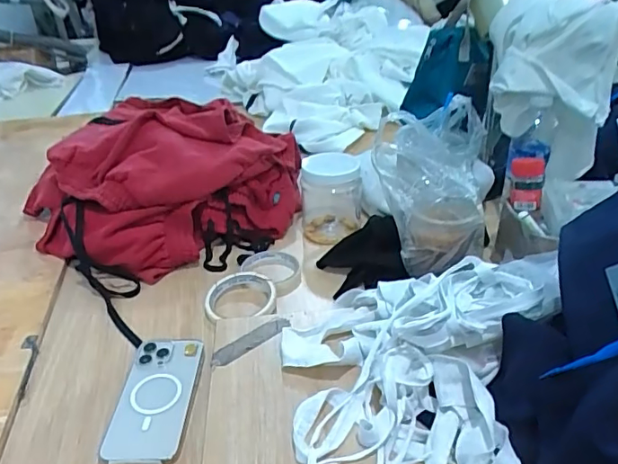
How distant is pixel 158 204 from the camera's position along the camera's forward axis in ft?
2.502

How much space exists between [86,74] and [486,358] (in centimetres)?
167.7

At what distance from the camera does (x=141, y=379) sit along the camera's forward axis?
57.7cm

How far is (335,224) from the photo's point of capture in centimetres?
86.3

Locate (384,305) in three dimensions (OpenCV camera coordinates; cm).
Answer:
(8.2, 8.0, 56.8)

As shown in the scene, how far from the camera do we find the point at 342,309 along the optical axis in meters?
0.624

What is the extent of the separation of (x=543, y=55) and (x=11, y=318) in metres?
0.808

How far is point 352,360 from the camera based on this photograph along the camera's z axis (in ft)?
1.757

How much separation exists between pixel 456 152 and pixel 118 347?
1.751 ft

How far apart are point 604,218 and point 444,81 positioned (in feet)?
1.626

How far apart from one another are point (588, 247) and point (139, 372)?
476mm

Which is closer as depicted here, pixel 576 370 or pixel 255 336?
pixel 576 370

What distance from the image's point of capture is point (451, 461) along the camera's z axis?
0.431m

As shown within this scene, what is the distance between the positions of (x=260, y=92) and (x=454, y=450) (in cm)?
106.4

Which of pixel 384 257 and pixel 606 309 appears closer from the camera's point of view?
pixel 606 309

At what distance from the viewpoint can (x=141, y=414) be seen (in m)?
0.539

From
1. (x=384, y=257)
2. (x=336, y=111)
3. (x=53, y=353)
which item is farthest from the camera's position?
(x=336, y=111)

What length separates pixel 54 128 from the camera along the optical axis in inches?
51.09

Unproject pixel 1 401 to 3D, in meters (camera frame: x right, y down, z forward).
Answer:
(-0.331, 0.182, 0.554)

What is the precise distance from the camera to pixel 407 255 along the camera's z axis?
0.684 m

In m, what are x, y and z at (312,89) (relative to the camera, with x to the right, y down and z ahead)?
(0.008, -0.347, 1.264)

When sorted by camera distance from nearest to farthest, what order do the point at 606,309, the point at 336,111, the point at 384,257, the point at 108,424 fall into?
the point at 606,309
the point at 108,424
the point at 384,257
the point at 336,111

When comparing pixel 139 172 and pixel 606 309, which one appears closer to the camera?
pixel 606 309
